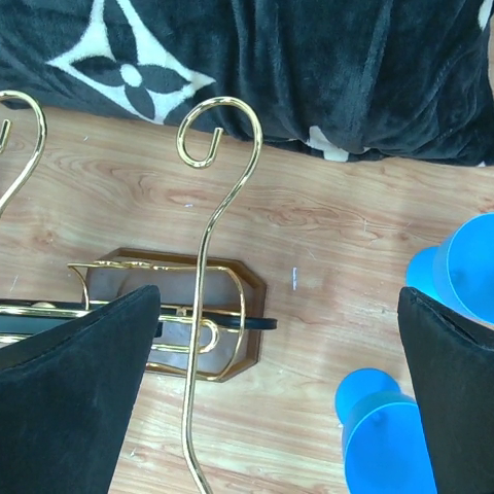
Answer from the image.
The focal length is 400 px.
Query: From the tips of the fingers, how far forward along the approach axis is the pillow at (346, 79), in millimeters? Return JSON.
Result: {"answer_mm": 202}
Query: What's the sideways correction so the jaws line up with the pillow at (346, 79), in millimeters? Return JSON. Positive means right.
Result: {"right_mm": 45}
